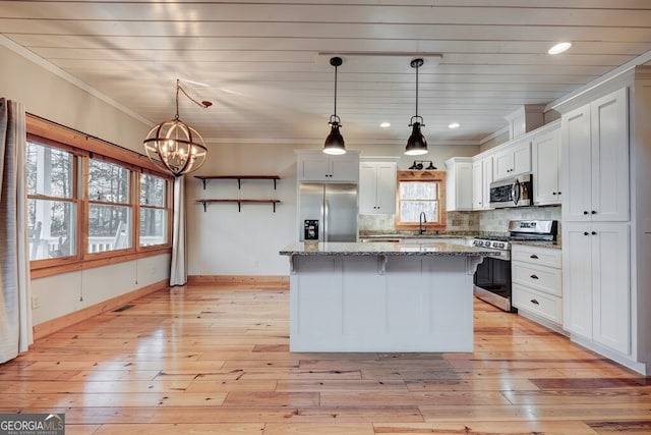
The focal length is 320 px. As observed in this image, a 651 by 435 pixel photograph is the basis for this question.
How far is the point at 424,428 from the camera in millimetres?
1735

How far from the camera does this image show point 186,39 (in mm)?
2580

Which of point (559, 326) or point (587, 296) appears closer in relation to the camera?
point (587, 296)

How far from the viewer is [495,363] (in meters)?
2.52

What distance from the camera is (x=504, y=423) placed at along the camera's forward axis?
179 cm

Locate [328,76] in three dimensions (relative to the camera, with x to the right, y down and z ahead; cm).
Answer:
(3, -142, 321)

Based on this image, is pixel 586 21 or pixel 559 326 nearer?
pixel 586 21

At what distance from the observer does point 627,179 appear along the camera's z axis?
91.7 inches

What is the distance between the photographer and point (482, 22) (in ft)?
7.69

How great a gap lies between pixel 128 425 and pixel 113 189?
3.34 meters

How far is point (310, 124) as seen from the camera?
4.85 metres

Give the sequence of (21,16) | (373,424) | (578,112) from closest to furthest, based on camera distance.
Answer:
(373,424) → (21,16) → (578,112)

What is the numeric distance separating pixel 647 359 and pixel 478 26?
2.73 metres

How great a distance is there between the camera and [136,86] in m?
3.52

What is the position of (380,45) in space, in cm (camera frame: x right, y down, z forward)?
(47, -144, 266)

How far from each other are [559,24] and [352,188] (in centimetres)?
316

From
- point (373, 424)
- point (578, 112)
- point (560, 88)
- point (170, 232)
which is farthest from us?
point (170, 232)

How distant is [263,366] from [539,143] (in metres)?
3.82

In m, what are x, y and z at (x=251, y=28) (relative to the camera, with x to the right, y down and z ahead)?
(-0.56, -1.45, 2.42)

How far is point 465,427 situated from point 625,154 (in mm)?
2256

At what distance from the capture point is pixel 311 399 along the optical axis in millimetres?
2004

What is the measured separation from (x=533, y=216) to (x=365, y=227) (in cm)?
252

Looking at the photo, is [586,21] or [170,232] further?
[170,232]
